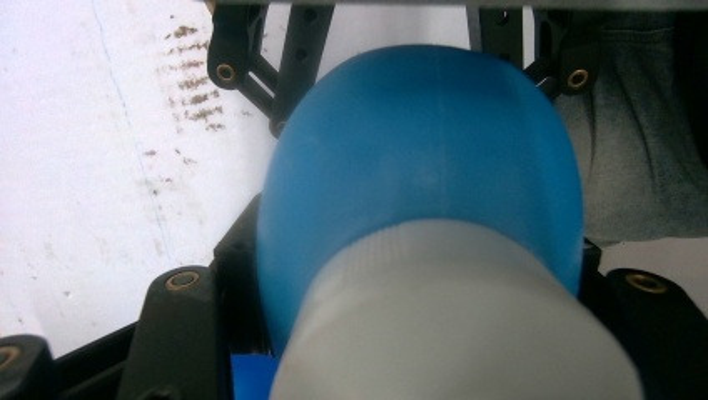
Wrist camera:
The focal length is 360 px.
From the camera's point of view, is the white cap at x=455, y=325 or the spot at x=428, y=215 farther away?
the spot at x=428, y=215

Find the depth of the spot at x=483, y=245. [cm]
6.6 centimeters

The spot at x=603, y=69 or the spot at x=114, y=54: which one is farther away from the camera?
the spot at x=603, y=69

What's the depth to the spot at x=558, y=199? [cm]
8.2 centimeters

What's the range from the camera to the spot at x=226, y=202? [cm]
28.7 centimeters

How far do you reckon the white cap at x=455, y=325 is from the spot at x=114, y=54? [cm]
30.3 centimeters

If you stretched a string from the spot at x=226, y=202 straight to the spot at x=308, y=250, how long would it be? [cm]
22.2 centimeters

